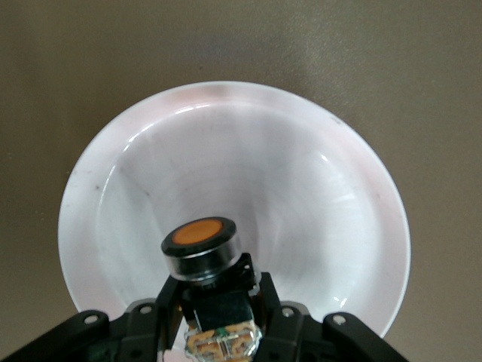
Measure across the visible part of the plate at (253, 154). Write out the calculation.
True size ≈ 17.3 cm
Edge pixels: (64, 193), (405, 215)
Size in pixels = sqrt((405 - 64)^2 + (215 - 193)^2) = 342 px
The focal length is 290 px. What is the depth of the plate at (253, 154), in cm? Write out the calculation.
Distance = focal length * true size / size in pixels = 290 * 17.3 / 342 = 14.7 cm
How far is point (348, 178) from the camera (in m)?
0.151
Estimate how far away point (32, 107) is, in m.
0.162
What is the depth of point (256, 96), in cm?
13.9
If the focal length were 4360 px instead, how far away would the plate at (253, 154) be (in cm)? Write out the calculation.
Distance = focal length * true size / size in pixels = 4360 * 17.3 / 342 = 220.5 cm
